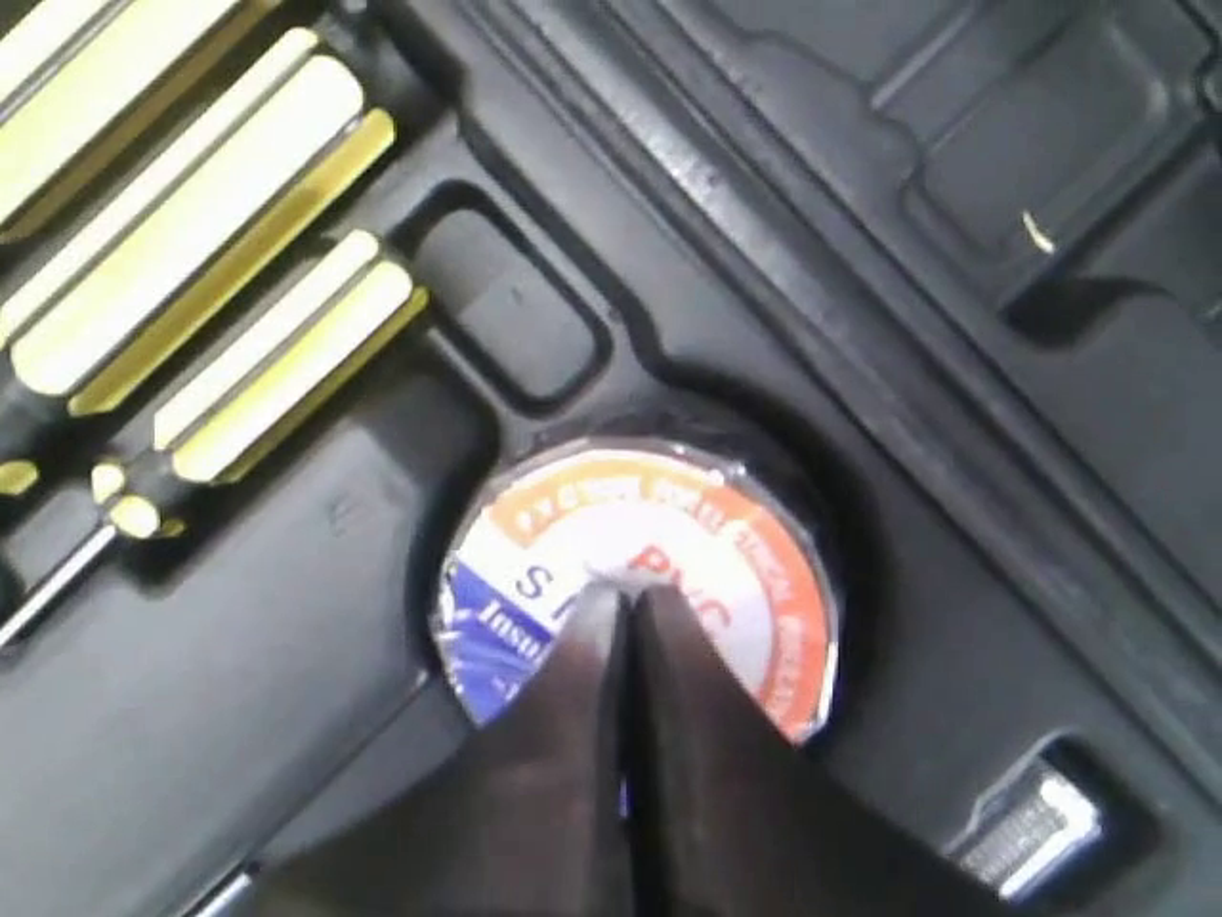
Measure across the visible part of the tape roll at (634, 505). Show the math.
Actual size ~ 4.9 cm
Edges: (445, 562), (835, 586)
Size in pixels = sqrt((835 - 445)**2 + (586 - 562)**2) = 391 px
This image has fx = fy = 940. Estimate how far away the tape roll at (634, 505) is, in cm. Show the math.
Depth = focal length * actual size / size in pixels = 940 * 4.9 / 391 = 11.8 cm
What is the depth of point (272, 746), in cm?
12.9
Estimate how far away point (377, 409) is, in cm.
13.1
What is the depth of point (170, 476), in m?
0.129
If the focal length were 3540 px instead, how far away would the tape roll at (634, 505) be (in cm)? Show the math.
Depth = focal length * actual size / size in pixels = 3540 * 4.9 / 391 = 44.4 cm
